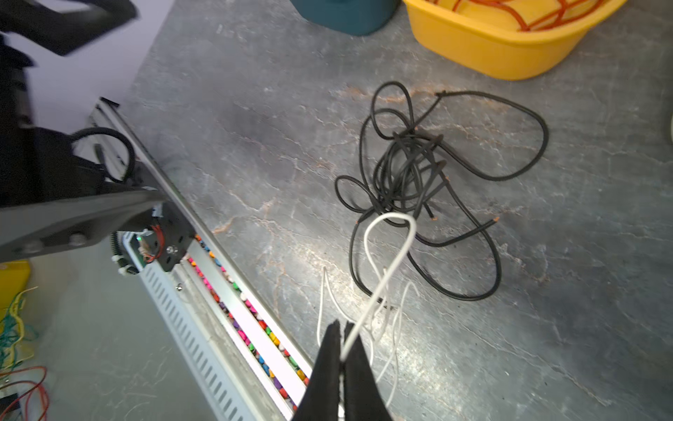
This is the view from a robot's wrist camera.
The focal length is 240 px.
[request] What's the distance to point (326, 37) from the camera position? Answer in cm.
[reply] 29.8
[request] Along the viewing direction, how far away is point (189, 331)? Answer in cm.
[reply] 31.4
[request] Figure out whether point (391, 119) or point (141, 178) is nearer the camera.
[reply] point (391, 119)
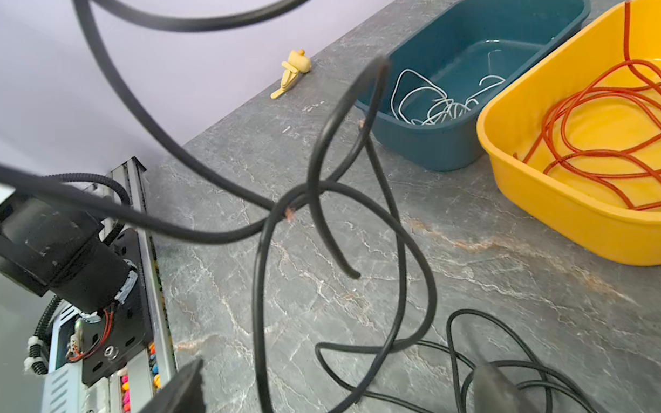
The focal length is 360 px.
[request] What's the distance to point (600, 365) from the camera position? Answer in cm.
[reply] 22.2
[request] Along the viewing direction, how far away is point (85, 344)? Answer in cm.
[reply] 39.8
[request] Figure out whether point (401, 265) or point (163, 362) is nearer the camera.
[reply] point (401, 265)
